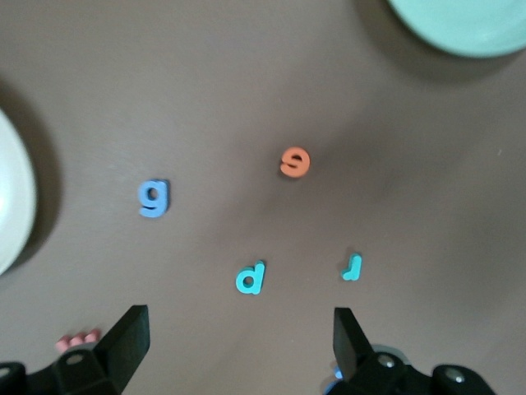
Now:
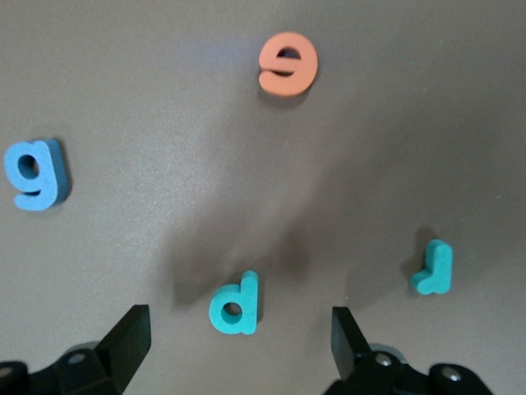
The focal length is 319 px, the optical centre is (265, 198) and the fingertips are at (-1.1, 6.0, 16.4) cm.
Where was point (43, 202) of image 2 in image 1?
[155, 213]
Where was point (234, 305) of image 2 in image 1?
[250, 277]
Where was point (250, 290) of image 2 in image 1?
[259, 270]
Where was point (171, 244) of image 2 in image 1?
[220, 241]
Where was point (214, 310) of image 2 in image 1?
[239, 280]
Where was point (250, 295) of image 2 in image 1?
[259, 273]
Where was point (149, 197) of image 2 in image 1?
[211, 215]
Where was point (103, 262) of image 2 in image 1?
[180, 247]
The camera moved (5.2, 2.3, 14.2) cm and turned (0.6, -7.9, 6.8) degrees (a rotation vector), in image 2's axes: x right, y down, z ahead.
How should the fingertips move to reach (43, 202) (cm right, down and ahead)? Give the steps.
Same point in image 1: (155, 213)
Lens distortion: small
Corrected for the turn = (155, 213) rotated by (-0.6, 7.9, -6.8) degrees = (205, 226)
Shift in x = 205 - 43 = 162 px
Pixels from centre = 205 - 265 = -60 px
Depth = (focal length * move right - pixels from centre * move ahead) / shift = (319 * 5.2 - (-60) * 14.2) / 162 = (1658.8 - (-852)) / 162 = 2510.8 / 162 = 15.5 cm
Right of the camera = (x - centre x) * depth / focal length = (43 - 265) * 15.5 / 319 = -10.8 cm
Down from the camera = (y - centre y) * depth / focal length = (202 - 198) * 15.5 / 319 = 0.2 cm
From the fingertips = (right, down, depth) - fingertips = (-10.8, 0.2, 15.5) - (-1.1, 6.0, 16.4) = (-9.7, -5.8, -0.9) cm
Between the fingers? no
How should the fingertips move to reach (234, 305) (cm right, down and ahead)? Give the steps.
Same point in image 1: (250, 277)
Lens distortion: small
Corrected for the turn = (250, 277) rotated by (-0.6, 7.9, -6.8) degrees = (304, 280)
Shift in x = 304 - 234 = 70 px
Pixels from centre = 304 - 265 = 39 px
Depth = (focal length * move right - pixels from centre * move ahead) / shift = (319 * 5.2 - 39 * 14.2) / 70 = (1658.8 - 553.8) / 70 = 1105 / 70 = 15.8 cm
Right of the camera = (x - centre x) * depth / focal length = (234 - 265) * 15.8 / 319 = -1.5 cm
Down from the camera = (y - centre y) * depth / focal length = (305 - 198) * 15.8 / 319 = 5.3 cm
From the fingertips = (right, down, depth) - fingertips = (-1.5, 5.3, 15.8) - (-1.1, 6.0, 16.4) = (-0.4, -0.7, -0.6) cm
Between the fingers? yes
